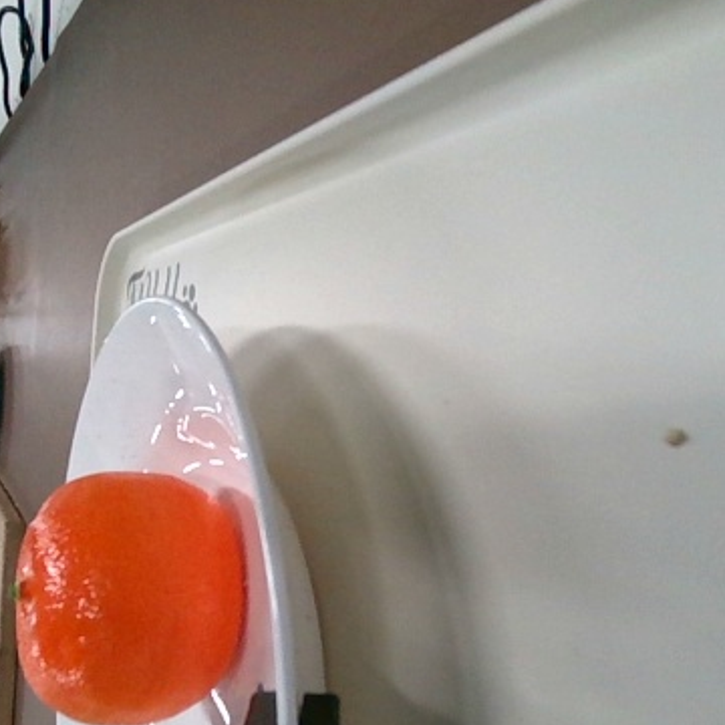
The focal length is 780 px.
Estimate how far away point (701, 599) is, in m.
0.105
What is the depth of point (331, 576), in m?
0.195
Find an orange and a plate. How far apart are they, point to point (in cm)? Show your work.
Orange: pixel (129, 574), depth: about 19.1 cm
Plate: pixel (160, 409), depth: about 25.4 cm
Difference in the image plane: about 4.5 cm
Depth difference = 25.4 - 19.1 = 6.3 cm
Total distance = sqrt(difference in the image plane^2 + depth difference^2) = sqrt(4.5^2 + 6.3^2) = 7.7 cm
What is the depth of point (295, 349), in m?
0.216
